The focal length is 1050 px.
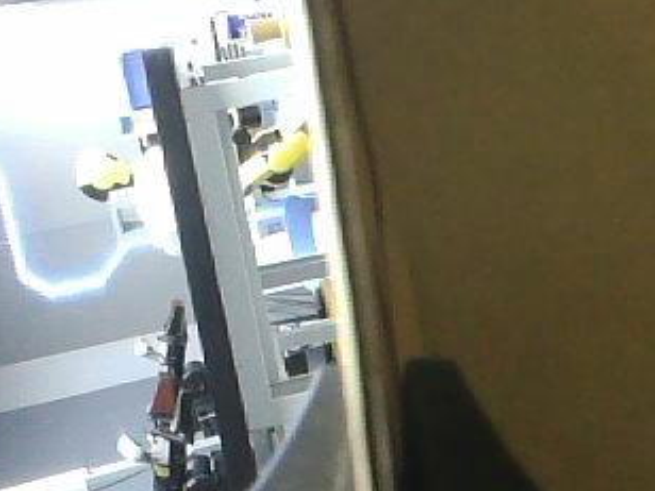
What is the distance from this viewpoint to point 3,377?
17.800ft

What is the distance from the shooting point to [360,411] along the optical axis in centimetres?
10.1

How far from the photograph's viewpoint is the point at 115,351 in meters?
5.493

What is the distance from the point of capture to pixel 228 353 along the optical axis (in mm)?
1988

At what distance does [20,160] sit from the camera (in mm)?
5261

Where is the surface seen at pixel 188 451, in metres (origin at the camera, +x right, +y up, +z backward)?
(-0.269, -0.399, -2.105)

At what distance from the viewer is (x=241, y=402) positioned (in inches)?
79.17

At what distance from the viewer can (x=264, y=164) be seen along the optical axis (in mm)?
3358

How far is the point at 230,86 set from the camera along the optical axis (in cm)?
189.3

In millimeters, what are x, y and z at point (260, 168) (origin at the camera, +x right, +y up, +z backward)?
(-213, 245, -3350)

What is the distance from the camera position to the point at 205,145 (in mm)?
1891

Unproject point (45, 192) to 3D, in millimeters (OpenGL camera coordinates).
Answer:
(-1395, 270, -5310)
